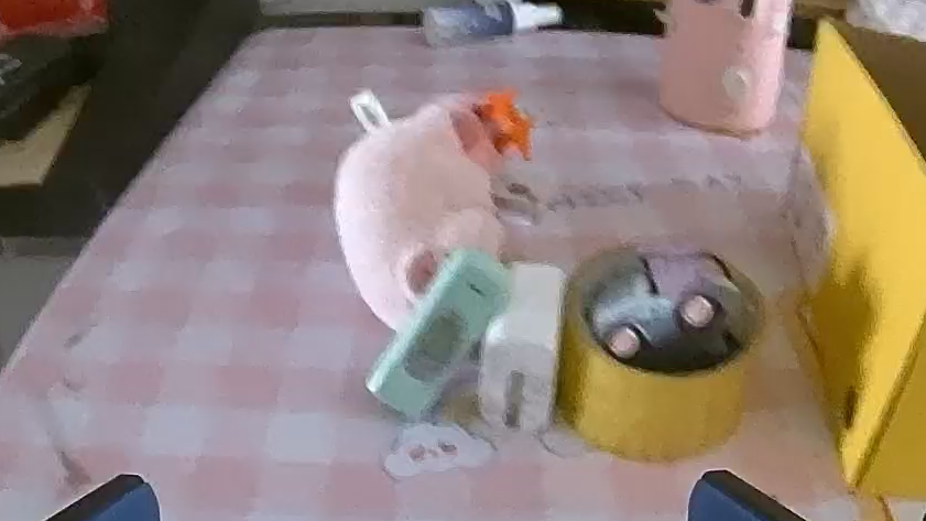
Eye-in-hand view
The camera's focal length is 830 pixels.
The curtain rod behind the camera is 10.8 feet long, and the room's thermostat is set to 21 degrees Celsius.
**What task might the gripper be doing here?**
Possibly picking up or sorting tabletop items

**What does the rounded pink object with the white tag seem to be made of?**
It seems to be made of soft, fuzzy plush fabric.

**The white charger located at (523, 344) width, in millimeters? Say it as you would aloud.**
twenty-nine millimetres

**Please tell me the depth of the object located at (654, 389) as seen from the camera. Use millimeters. Say it as you would aloud.**
two hundred seventy-nine millimetres

**The length of the white charger located at (523, 344) is what, in millimeters? Say it as you would aloud.**
sixty-six millimetres

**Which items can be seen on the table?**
Pink plush, mint green device, white block, round yellow container, yellow box, pink cylinder, small bottle

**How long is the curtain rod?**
10.8 feet

